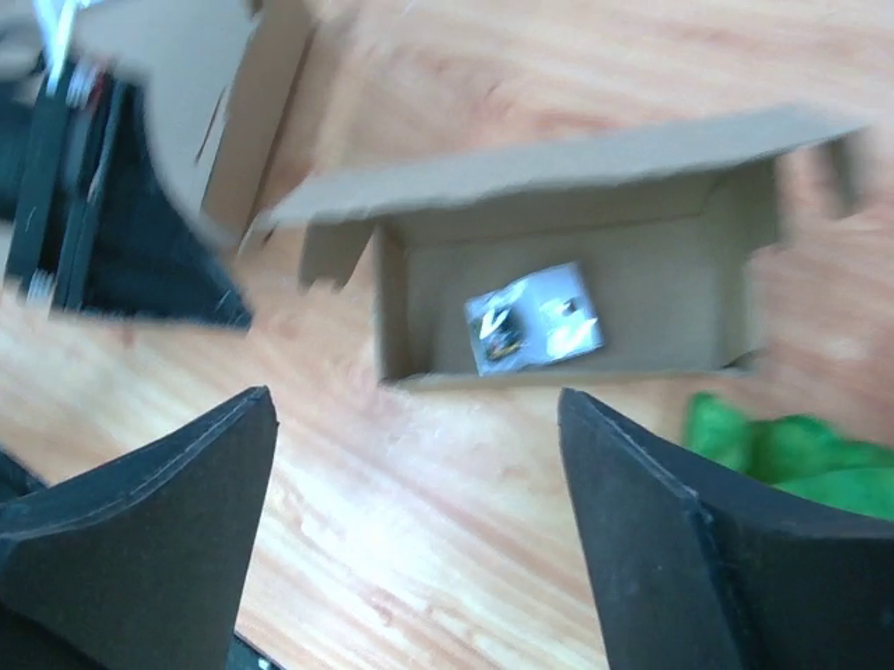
Teleop here, how wide is the small white packet at (532, 320) so I can set the jaws? Answer: Approx. 7.1 cm.
I want to know how far the small white packet at (532, 320) is from the camera. Answer: Approx. 34.1 cm.
How far into the scene is the small cardboard box at (643, 203), counting from the camera? Answer: Approx. 32.2 cm.
